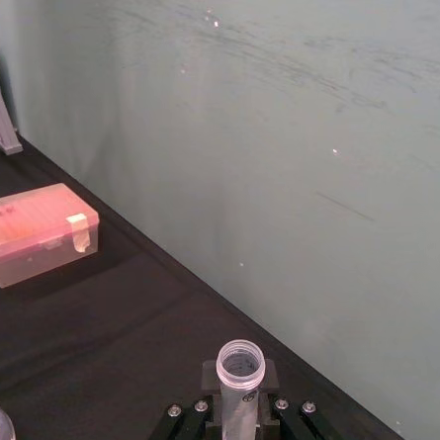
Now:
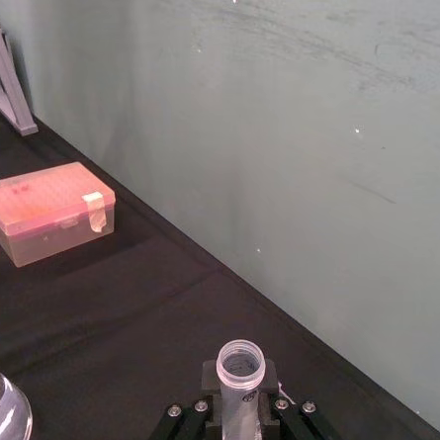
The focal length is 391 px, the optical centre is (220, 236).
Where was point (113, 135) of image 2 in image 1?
[98, 152]
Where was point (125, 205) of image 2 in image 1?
[108, 224]
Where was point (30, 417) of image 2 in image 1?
[13, 438]
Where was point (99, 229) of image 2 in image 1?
[83, 250]
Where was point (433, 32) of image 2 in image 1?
[403, 60]
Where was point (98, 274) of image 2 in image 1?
[82, 294]
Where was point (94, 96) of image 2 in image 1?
[79, 113]
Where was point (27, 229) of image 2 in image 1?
[11, 251]
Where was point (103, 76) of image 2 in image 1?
[88, 94]
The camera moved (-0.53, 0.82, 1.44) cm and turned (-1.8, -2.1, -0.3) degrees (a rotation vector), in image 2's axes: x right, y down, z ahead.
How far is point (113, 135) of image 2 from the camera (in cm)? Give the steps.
Match in image 1: (98, 152)
Lens distortion: small
Without the rotation = (98, 152) rotated by (1.8, 2.1, 0.3) degrees = (113, 139)
Parallax in y = 139 - 135 = 4 px, too small to triangulate
Estimated depth ≈ 120.3 cm
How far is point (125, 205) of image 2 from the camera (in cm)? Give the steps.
Match in image 1: (108, 224)
Lens distortion: small
Without the rotation = (108, 224) rotated by (1.8, 2.1, 0.3) degrees = (123, 211)
Parallax in y = 211 - 205 = 6 px, too small to triangulate
Estimated depth ≈ 49.0 cm
